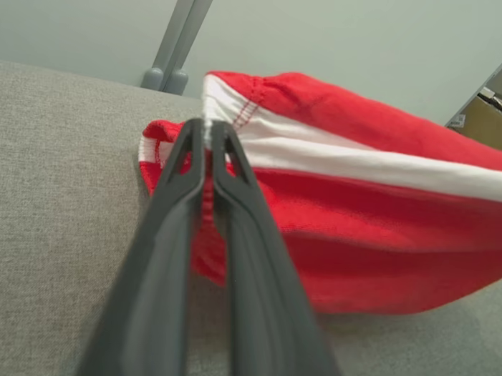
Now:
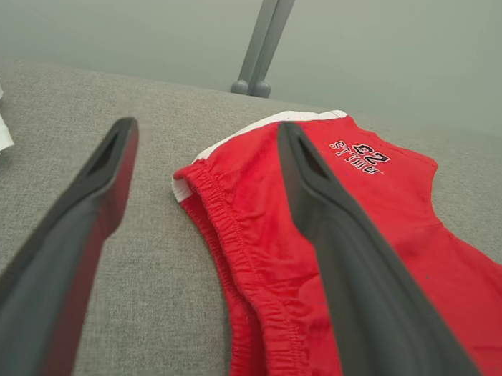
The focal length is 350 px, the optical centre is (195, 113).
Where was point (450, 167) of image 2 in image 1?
hidden
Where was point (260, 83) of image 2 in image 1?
[176, 72]
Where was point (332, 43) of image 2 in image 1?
[255, 34]
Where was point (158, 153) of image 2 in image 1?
[30, 189]
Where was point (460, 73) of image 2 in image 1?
[368, 73]
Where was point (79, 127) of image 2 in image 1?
out of view
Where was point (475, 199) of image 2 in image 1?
hidden
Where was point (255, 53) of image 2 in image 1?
[173, 38]
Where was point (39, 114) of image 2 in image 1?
out of view
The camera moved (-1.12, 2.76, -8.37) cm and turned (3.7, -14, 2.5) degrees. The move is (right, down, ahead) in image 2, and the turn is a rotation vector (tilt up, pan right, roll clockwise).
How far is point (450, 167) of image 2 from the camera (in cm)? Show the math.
Match in image 1: hidden, so can't triangulate
Depth ~ 40.8 cm
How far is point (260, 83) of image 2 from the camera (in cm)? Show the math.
Match in image 1: (176, 72)
Lens distortion: small
Without the rotation = (176, 72) rotated by (-3.7, 14, -2.5) degrees = (261, 93)
Shift in y = 93 - 83 = 10 px
Pixels from centre = 93 - 113 = -20 px
Depth = (focal length * move down - pixels from centre * move ahead) / shift = (350 * 2.76 - (-20) * (-8.37)) / 10 = (966 - 167.4) / 10 = 798.6 / 10 = 79.9 cm
